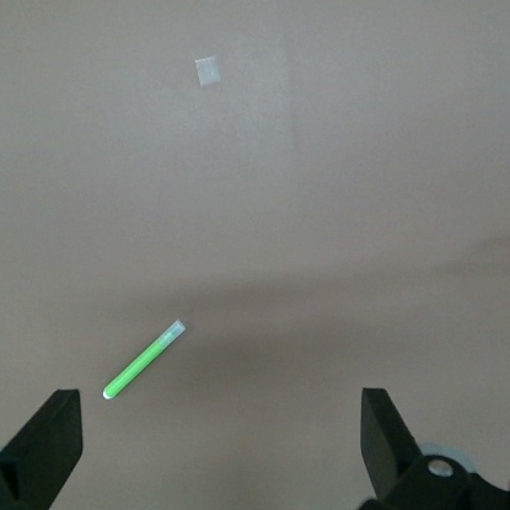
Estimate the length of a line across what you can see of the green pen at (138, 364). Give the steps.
Physical size: about 13.7 cm
Edges: (104, 397), (182, 323)
Apparent size = sqrt((182 - 104)^2 + (397 - 323)^2) = 108 px
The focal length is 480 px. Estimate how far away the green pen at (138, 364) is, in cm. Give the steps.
Depth = focal length * physical size / apparent size = 480 * 13.7 / 108 = 60.9 cm
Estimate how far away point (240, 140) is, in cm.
55.9
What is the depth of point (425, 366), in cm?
59.7
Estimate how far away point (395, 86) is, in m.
0.551
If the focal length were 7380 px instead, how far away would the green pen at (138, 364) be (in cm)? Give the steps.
Depth = focal length * physical size / apparent size = 7380 * 13.7 / 108 = 936.2 cm
